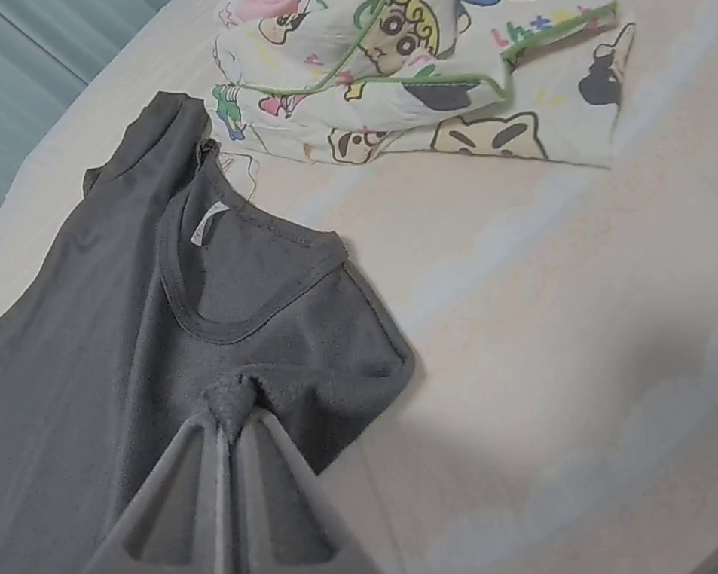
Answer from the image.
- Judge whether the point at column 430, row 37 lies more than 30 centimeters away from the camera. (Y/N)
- N.
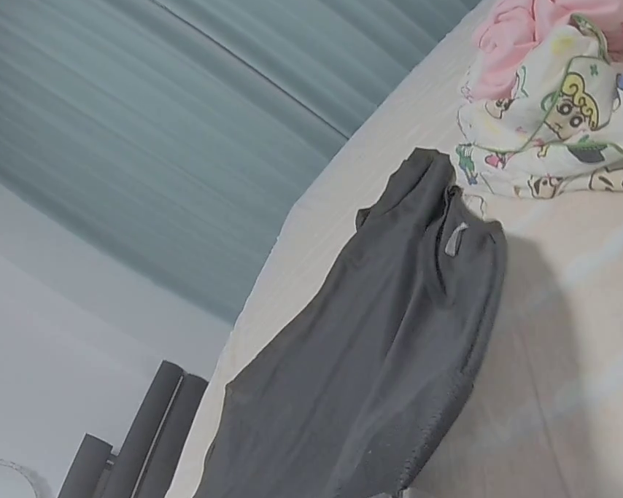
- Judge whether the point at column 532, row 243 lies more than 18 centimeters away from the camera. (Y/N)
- Y.
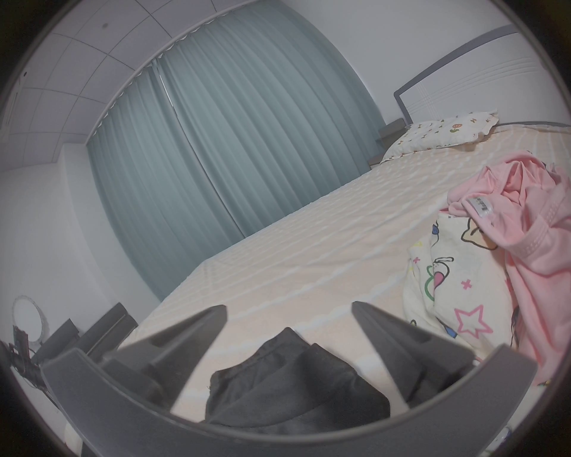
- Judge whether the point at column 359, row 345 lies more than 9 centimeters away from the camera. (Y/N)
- Y.
